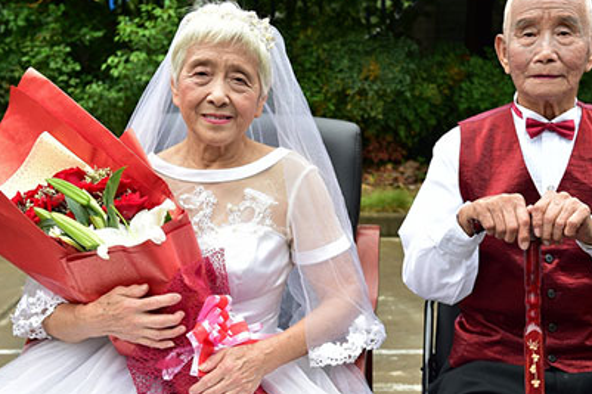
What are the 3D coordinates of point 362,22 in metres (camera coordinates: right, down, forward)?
(0.59, -1.53, 8.10)

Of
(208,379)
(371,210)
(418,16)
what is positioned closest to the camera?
(208,379)

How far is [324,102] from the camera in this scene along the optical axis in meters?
7.72

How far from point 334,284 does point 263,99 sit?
1.75ft

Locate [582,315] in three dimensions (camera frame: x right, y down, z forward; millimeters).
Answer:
(738, 304, 2324)

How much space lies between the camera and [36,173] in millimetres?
2205

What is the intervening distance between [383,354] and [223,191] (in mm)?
2230

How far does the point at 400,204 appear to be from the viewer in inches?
281

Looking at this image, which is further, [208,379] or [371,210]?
[371,210]

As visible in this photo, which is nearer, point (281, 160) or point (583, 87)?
point (281, 160)

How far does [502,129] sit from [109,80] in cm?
587

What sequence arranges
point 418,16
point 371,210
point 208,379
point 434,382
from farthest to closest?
point 418,16
point 371,210
point 434,382
point 208,379

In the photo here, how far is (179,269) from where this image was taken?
2055mm

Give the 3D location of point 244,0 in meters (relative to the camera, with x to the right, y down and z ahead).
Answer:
(-0.45, -1.72, 8.13)

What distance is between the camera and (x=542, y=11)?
2302 mm

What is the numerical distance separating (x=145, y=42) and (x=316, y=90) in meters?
1.47

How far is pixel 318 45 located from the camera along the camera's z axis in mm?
7810

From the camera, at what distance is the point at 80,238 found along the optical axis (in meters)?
1.95

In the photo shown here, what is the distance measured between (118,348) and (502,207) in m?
0.97

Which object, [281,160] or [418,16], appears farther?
[418,16]

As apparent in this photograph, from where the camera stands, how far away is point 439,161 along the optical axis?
249 centimetres

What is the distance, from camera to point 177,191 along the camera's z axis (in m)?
2.48

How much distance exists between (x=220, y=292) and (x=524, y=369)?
2.49ft
